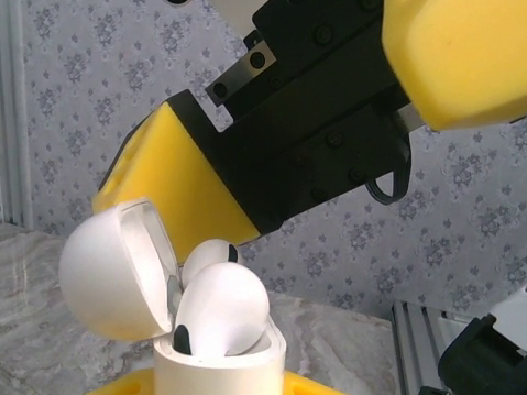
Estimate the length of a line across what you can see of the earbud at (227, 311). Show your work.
Real size: about 1.5 cm
Endpoints: (180, 302), (267, 319)
Size in the image = sqrt((267 - 180)^2 + (319 - 302)^2) = 89 px
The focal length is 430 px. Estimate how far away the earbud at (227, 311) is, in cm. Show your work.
Depth = focal length * real size / size in the image = 430 * 1.5 / 89 = 7.2 cm
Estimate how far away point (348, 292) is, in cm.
73.1
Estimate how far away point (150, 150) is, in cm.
13.4
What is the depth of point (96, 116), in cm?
76.1
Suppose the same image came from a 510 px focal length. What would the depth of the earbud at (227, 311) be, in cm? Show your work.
Depth = focal length * real size / size in the image = 510 * 1.5 / 89 = 8.6 cm
